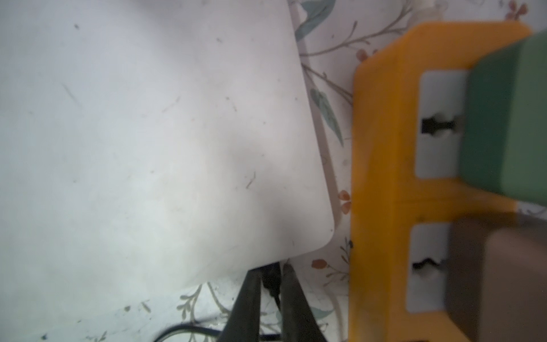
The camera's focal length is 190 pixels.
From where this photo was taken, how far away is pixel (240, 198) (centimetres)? 8.2 cm
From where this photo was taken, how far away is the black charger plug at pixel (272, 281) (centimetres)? 9.7 cm
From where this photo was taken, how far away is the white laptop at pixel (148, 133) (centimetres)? 7.6 cm
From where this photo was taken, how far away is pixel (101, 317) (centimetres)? 10.0 cm
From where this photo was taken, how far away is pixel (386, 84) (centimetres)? 6.9 cm
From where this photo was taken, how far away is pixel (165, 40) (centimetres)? 7.2 cm
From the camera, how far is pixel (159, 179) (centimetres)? 7.9 cm
